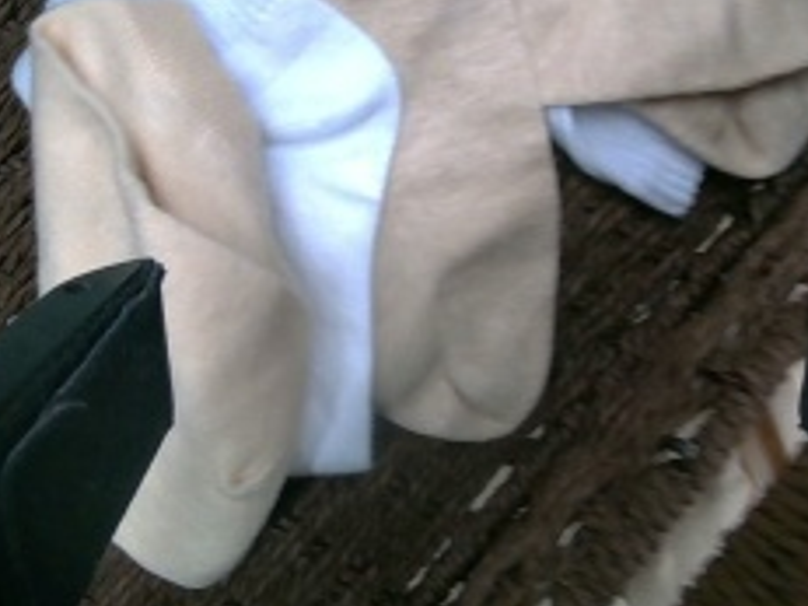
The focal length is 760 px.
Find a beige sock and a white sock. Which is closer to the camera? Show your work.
Beige sock: pixel (148, 162), depth ≈ 16.2 cm
White sock: pixel (617, 145), depth ≈ 20.8 cm
Compare the depths: 16.2 < 20.8
Closer to the camera: beige sock
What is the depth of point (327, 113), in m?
0.193
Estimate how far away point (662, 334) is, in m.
0.208
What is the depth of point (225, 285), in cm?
15.2
